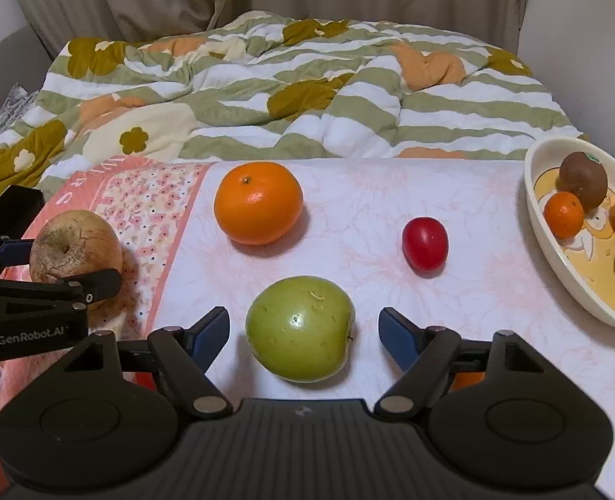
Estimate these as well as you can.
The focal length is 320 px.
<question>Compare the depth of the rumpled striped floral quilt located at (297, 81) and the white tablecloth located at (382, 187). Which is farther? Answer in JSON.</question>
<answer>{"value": "rumpled striped floral quilt"}</answer>
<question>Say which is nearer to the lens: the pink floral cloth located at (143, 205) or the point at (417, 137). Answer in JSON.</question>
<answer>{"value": "pink floral cloth located at (143, 205)"}</answer>
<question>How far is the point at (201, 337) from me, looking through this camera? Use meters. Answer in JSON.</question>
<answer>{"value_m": 0.106}</answer>
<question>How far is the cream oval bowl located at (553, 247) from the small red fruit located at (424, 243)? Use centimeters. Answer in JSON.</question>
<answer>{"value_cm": 9.0}</answer>
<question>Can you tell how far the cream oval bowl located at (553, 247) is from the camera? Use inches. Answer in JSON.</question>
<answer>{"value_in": 6.2}</answer>
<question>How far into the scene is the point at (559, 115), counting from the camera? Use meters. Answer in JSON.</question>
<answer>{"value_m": 0.552}</answer>
